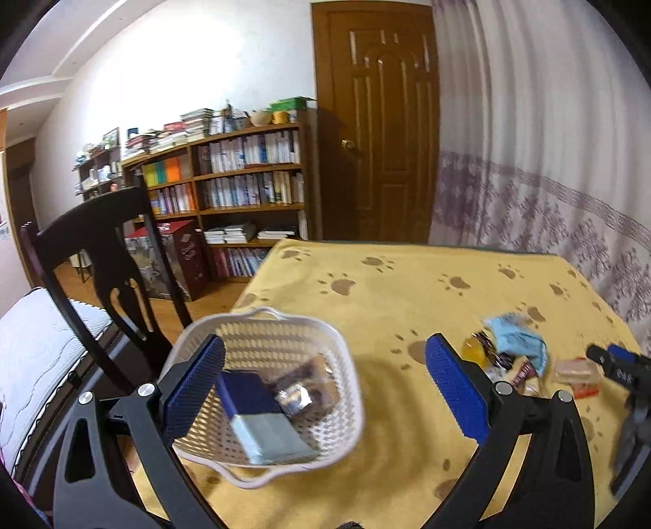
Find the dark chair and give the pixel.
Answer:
(102,261)

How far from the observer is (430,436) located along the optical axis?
0.642 feet

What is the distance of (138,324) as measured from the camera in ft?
1.73

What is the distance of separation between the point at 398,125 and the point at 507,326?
1572 mm

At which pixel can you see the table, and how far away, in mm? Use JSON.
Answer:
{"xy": [407, 293], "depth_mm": 407}

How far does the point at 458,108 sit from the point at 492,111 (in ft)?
0.73

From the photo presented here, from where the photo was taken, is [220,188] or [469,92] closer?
[469,92]

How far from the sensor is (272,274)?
1.478 feet

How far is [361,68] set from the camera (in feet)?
4.15

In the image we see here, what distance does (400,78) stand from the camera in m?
1.26

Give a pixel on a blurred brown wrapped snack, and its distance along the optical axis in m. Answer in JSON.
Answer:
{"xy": [309, 387], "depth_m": 0.225}

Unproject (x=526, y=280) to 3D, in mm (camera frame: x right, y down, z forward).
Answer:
(441, 29, 411)

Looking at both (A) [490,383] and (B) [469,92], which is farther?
(B) [469,92]

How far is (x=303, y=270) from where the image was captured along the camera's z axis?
1.504ft

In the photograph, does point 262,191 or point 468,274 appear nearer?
point 468,274

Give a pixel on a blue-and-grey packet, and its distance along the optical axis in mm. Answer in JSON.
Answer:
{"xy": [261, 419], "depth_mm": 183}

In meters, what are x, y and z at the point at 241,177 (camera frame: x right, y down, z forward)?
(-0.555, -0.605, 1.559)

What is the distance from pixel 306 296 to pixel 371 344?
135 mm

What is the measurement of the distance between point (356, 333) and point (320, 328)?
3.65 inches

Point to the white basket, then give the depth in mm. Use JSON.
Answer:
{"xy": [269, 330], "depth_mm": 264}

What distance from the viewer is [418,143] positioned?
1.46 metres

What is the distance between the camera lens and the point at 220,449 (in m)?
0.17
